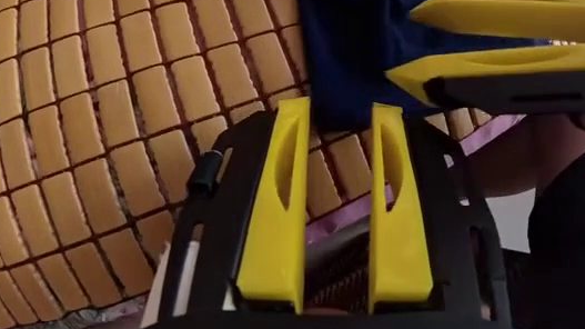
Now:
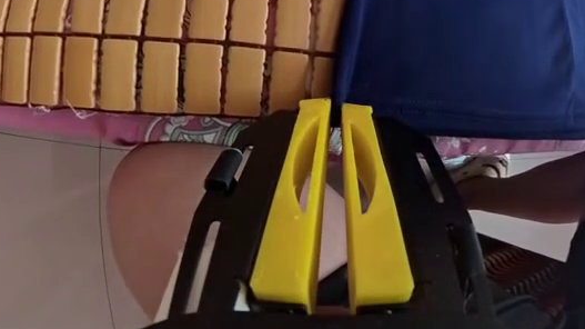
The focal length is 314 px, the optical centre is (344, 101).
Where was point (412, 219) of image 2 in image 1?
on the gripper
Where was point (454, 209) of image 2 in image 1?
on the gripper
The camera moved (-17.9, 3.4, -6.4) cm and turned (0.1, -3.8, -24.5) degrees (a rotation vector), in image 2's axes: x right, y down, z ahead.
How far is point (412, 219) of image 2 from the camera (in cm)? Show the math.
Same point in image 1: it moves with the camera, so can't triangulate
Depth ~ 7.6 cm
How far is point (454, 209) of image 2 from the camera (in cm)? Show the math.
Same point in image 1: it moves with the camera, so can't triangulate
Depth ~ 7.8 cm
